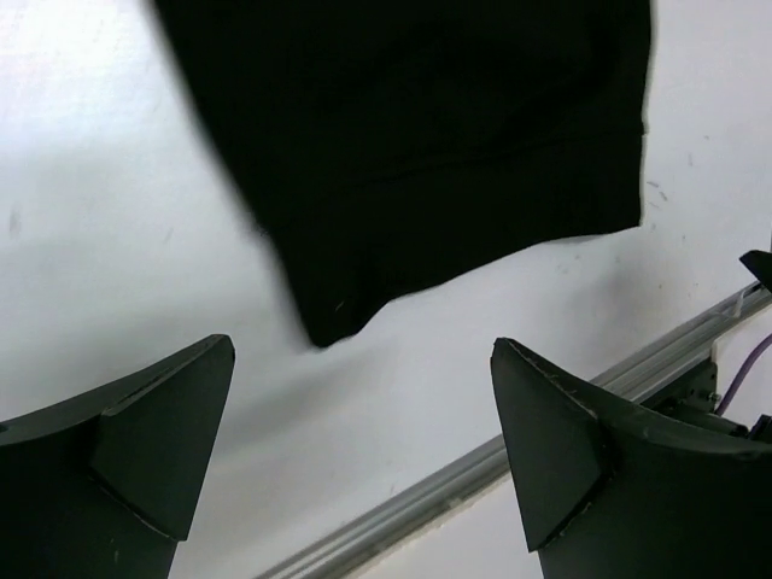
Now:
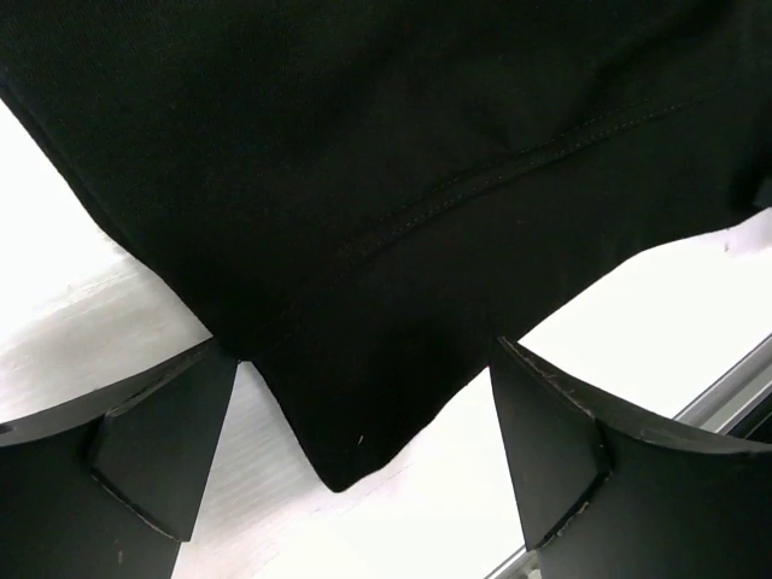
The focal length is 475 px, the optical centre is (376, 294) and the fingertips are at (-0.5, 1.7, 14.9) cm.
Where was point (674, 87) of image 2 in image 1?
[567, 129]
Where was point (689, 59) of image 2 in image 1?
[577, 114]
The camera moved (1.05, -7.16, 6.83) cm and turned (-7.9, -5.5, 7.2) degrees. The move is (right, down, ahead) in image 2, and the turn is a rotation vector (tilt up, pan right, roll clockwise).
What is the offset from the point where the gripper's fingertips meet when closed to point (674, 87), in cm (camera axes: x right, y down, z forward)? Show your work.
Match in image 1: (567, 129)
Lens distortion: small
Corrected for the turn = (567, 129) rotated by (7.9, 5.5, -7.2) degrees = (608, 13)
Shift in y = 13 - 87 = -74 px
Pixels from centre = 13 - 294 = -281 px
Depth = (focal length * move down - pixels from centre * move ahead) / shift = (475 * (-7.16) - (-281) * 6.83) / (-74) = (-3401 - (-1919.23)) / (-74) = -1481.77 / (-74) = 20.0 cm
Right of the camera: about 12.7 cm
Down from the camera: about -8.8 cm
From the fingertips = (right, down, depth) - fingertips = (12.7, -8.8, 20.0) - (-0.5, 1.7, 14.9) = (13.2, -10.5, 5.1) cm
Would the fingertips close on that exact spot? no
